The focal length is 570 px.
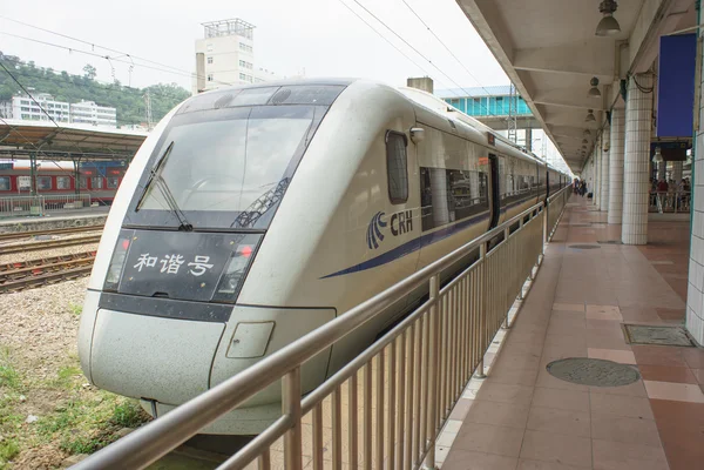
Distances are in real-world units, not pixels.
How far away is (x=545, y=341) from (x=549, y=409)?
1.69 metres

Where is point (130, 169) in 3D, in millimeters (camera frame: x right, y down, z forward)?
(-2021, -595, 5203)

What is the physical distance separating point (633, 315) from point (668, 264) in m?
4.24

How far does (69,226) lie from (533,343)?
21537mm

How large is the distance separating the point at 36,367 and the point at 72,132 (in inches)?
673

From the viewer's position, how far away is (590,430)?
3.50m

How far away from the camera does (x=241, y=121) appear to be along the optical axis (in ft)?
16.1

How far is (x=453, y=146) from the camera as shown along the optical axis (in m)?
7.62

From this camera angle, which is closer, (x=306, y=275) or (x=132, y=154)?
(x=306, y=275)

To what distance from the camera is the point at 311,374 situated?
394 cm

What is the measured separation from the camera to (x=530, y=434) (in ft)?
11.4

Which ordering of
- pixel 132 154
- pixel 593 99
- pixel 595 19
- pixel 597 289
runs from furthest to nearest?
pixel 132 154 > pixel 593 99 > pixel 595 19 > pixel 597 289

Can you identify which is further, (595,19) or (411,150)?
(595,19)

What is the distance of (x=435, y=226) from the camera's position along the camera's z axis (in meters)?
6.52

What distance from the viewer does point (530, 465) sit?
10.1ft

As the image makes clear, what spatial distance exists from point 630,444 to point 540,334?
2384mm

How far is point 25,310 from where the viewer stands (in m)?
8.94

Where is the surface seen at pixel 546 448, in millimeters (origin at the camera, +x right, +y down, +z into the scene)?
(1121, 1230, 3289)

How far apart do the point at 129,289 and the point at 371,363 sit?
2727 mm

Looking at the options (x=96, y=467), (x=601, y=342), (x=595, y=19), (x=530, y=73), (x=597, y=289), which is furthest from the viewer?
(x=530, y=73)

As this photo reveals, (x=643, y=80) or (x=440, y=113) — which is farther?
(x=643, y=80)

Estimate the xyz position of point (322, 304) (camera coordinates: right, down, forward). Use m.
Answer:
(-0.22, 0.51, 4.12)

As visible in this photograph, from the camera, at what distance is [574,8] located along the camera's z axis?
1077 cm
